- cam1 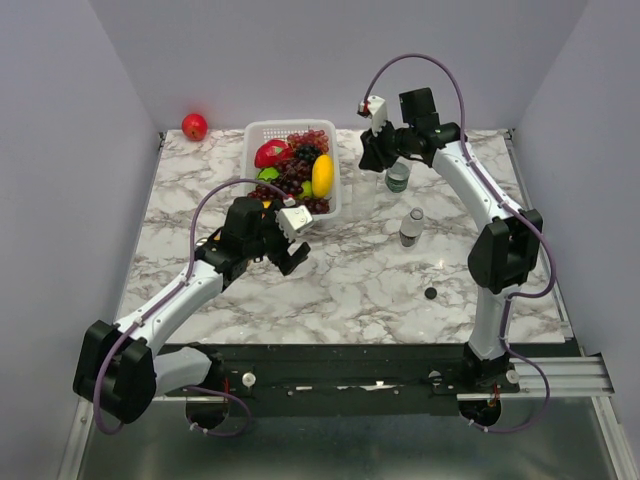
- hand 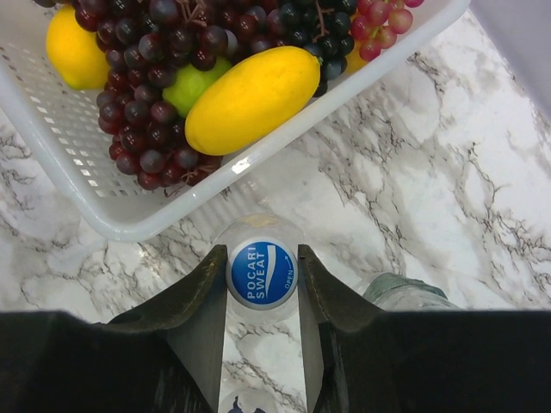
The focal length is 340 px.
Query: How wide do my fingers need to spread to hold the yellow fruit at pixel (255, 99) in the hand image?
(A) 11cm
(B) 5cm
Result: B
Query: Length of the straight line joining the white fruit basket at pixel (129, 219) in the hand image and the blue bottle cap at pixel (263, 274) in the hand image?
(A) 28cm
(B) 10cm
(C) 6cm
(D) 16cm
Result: D
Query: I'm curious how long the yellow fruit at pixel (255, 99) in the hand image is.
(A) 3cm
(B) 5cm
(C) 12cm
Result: C
